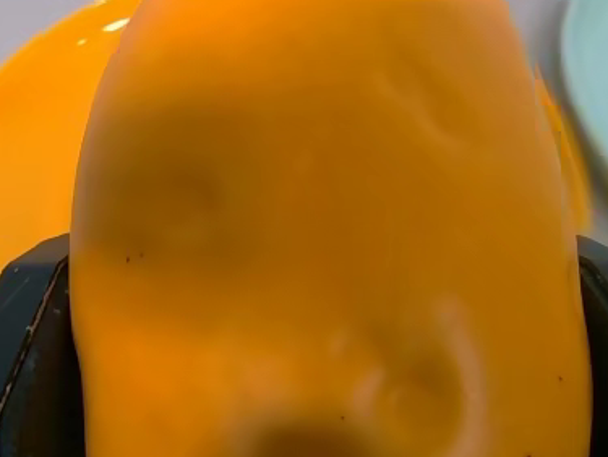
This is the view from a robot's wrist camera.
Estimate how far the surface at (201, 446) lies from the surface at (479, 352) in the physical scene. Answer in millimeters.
28 mm
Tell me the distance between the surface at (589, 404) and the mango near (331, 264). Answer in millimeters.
They're about 32 mm apart.
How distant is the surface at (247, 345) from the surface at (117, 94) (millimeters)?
Best guess: 32 mm.
